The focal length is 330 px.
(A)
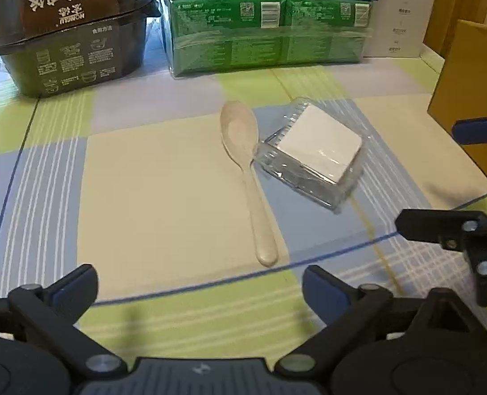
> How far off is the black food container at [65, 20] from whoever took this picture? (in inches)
~10.3 in.
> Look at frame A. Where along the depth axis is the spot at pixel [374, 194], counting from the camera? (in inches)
~10.6 in.
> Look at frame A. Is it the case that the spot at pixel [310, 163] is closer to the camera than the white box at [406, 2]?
Yes.
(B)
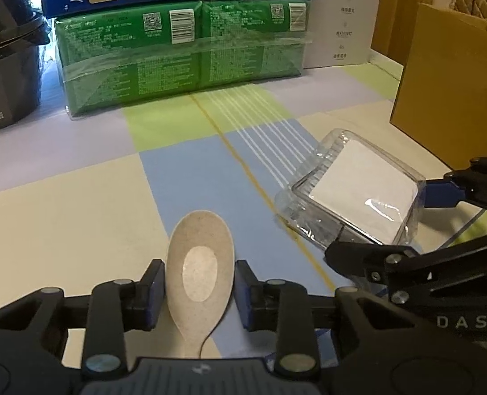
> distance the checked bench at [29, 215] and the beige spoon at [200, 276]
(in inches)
~4.9 in.
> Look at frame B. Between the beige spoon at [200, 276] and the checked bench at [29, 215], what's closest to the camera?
The beige spoon.
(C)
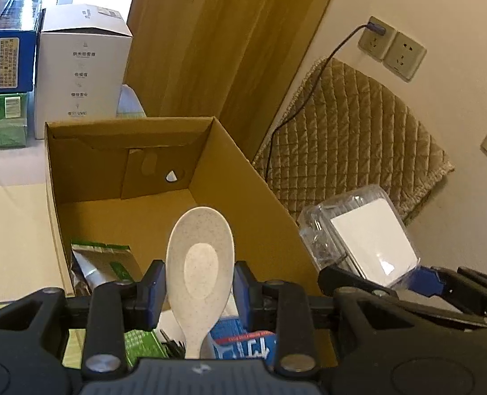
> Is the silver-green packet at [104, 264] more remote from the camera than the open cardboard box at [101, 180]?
No.
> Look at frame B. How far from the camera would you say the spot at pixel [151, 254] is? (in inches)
~7.0 in.
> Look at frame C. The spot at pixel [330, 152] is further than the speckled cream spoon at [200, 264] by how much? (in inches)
~23.6 in.
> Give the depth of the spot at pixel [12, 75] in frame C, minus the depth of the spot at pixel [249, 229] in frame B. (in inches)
5.3 in.
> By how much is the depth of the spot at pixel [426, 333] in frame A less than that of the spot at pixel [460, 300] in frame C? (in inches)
4.3 in.
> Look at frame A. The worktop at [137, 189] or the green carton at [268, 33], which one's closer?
The worktop.
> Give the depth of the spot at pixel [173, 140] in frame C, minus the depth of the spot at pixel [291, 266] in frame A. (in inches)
6.9 in.
